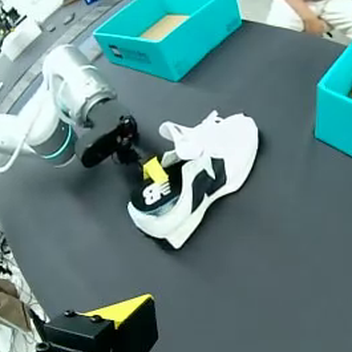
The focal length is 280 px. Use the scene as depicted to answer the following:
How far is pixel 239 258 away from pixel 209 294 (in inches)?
3.20

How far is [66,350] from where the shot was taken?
0.235 feet

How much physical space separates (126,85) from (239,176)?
1.634 ft

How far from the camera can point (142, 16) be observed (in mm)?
916

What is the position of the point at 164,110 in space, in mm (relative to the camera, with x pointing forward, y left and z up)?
(688, 35, 161)

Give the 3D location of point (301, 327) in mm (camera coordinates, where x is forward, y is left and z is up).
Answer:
(352, -180, -235)

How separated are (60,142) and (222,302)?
442mm

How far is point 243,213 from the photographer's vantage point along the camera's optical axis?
0.479 m

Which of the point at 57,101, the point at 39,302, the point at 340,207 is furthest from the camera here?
the point at 39,302

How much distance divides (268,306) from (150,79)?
2.175 feet

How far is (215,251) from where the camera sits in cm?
46.8

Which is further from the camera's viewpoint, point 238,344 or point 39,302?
point 39,302

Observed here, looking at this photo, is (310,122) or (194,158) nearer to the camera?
(194,158)

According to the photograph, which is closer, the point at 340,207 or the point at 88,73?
the point at 340,207

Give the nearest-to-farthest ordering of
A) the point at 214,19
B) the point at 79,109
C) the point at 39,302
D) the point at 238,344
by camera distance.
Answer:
the point at 238,344
the point at 79,109
the point at 39,302
the point at 214,19

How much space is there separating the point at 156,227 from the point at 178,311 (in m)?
0.152

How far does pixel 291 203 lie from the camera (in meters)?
0.451

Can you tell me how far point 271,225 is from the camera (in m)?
0.448

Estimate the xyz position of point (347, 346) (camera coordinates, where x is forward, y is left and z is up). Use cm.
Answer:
(30.5, -24.4, -26.2)

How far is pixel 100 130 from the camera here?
458 mm

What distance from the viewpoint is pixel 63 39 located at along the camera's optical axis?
4.538 feet

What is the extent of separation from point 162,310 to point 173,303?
2.5 centimetres

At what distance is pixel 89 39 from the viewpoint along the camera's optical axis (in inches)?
52.48
